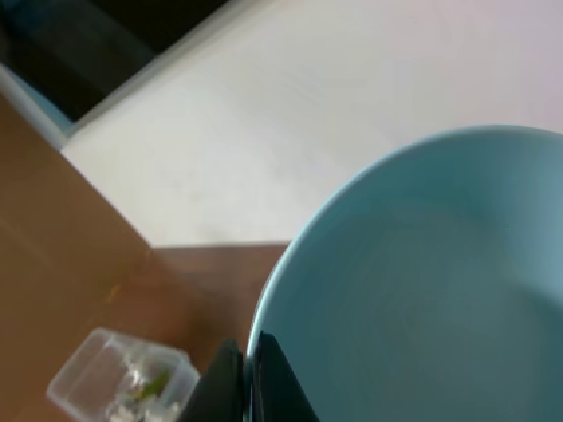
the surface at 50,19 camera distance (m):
0.745
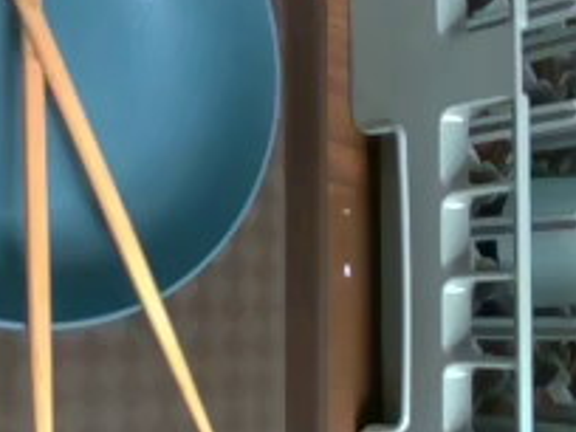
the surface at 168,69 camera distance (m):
0.390
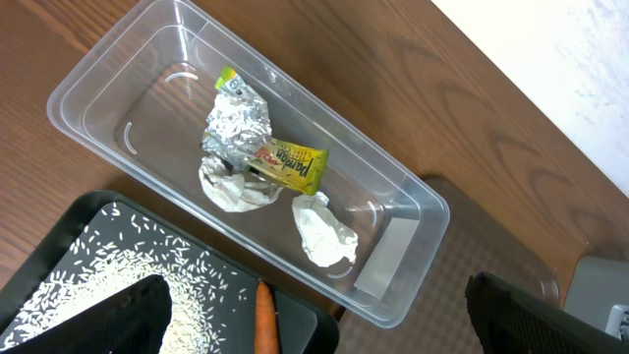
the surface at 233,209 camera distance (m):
0.316
